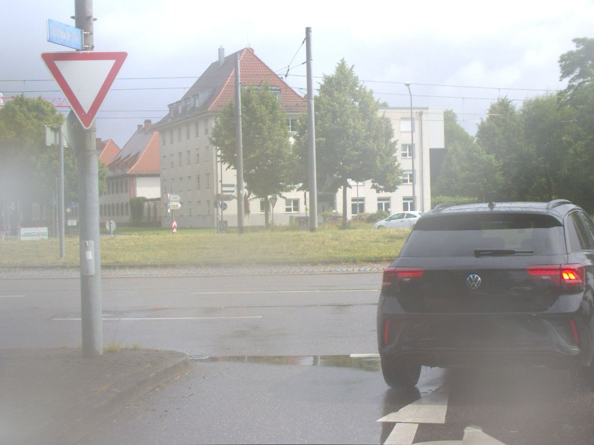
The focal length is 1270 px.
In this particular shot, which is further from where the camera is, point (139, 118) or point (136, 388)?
point (139, 118)

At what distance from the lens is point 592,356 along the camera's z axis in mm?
9401

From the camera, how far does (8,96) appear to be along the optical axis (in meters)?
11.9

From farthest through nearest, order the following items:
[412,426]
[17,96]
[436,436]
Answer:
[17,96] → [436,436] → [412,426]

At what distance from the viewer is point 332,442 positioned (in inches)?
389

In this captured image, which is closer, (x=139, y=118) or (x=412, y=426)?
(x=412, y=426)

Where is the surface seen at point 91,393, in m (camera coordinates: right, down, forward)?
(-1.59, 1.31, 9.81)

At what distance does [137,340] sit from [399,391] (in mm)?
3218

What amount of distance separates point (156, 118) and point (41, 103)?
3.58 feet

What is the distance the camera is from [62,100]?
12.3 metres

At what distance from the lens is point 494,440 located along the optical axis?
28.9 feet

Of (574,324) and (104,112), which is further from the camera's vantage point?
(104,112)

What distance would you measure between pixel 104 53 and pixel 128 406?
13.3 feet

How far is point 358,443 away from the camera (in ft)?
32.0

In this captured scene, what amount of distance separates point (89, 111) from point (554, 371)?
5121 mm

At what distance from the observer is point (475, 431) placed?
9048 mm

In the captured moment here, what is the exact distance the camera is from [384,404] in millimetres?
9736

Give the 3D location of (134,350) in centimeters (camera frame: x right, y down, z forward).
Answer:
(-165, 128, 1284)

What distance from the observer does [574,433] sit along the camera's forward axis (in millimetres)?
9393

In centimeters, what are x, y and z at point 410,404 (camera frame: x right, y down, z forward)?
(85, 136, 961)

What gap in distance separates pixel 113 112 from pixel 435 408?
4.49 m

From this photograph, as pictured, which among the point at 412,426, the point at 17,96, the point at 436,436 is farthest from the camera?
the point at 17,96

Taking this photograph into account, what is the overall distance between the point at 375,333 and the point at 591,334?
162cm
